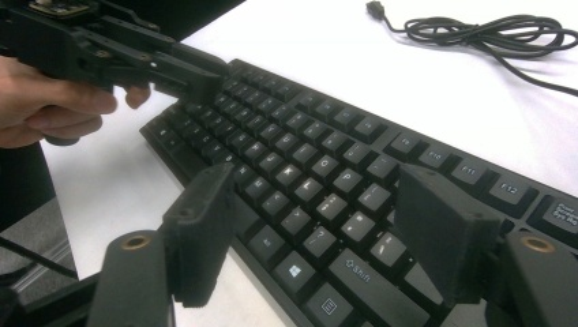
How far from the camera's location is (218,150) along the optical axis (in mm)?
227

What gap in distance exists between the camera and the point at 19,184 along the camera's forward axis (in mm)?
1068

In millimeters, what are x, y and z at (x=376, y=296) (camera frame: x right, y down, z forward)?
(39, 58, 129)

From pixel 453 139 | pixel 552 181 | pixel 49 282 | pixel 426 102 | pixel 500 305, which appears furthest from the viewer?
pixel 49 282

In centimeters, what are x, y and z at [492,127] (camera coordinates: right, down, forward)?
(13.5, -2.4, 19.4)

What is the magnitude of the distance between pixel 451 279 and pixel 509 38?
24.3 centimetres

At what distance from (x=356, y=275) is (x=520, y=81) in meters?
0.192

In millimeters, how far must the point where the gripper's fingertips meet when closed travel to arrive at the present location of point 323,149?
88

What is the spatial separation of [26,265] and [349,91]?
143.9cm

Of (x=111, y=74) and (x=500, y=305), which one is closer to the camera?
(x=500, y=305)

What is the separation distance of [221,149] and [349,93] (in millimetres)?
121

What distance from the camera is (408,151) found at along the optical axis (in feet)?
0.561

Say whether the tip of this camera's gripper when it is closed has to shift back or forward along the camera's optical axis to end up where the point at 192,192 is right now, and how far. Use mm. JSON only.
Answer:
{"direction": "back", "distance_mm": 32}

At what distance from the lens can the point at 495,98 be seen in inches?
8.21

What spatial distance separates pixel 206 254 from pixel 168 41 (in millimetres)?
195

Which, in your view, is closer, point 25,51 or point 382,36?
point 25,51

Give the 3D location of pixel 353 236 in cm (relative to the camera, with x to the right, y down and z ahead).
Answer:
(3.3, 3.7, 14.9)

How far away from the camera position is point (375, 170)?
0.558 ft

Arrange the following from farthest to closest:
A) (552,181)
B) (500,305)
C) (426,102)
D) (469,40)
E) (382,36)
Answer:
(382,36) → (469,40) → (426,102) → (552,181) → (500,305)

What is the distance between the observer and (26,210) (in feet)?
3.686

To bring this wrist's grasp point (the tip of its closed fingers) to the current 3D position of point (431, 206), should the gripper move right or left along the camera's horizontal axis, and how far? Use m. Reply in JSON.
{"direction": "right", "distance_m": 0.029}

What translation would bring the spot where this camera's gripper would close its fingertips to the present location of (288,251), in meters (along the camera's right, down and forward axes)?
(-0.009, 0.041, 0.047)

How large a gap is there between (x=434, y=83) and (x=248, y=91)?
0.510 ft

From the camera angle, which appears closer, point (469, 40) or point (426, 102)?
point (426, 102)

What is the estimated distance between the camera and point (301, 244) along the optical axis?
160mm

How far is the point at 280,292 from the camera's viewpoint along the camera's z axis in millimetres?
148

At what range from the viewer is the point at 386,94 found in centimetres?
24.5
